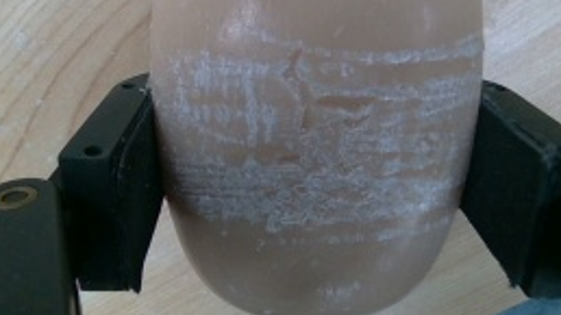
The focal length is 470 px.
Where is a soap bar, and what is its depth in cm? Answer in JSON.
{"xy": [318, 27], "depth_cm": 6.2}
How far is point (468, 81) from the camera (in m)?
0.070
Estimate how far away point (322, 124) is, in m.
0.066
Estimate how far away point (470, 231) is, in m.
0.134
